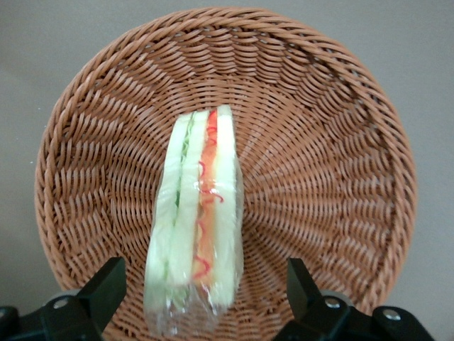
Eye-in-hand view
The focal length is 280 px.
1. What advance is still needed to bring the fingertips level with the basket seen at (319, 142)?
about 9.0 cm
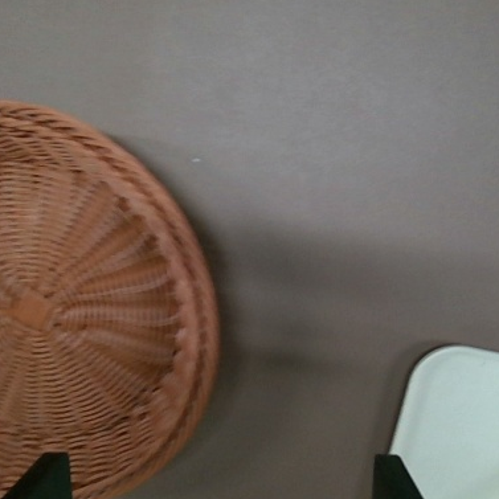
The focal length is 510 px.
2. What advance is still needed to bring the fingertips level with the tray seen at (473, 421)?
about 21.8 cm
